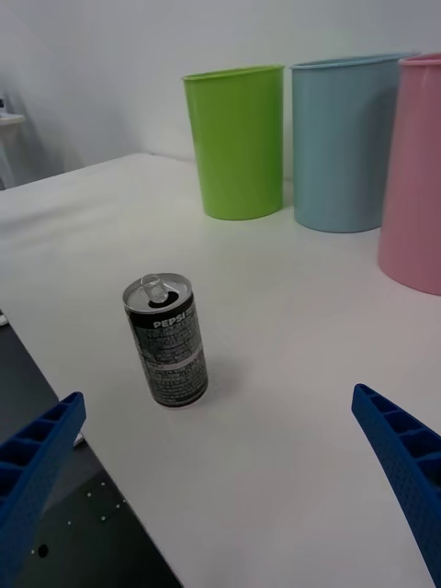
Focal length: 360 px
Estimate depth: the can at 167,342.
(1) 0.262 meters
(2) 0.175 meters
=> (1) 0.262 meters
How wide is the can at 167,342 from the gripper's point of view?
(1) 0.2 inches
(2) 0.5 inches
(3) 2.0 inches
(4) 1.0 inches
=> (3) 2.0 inches
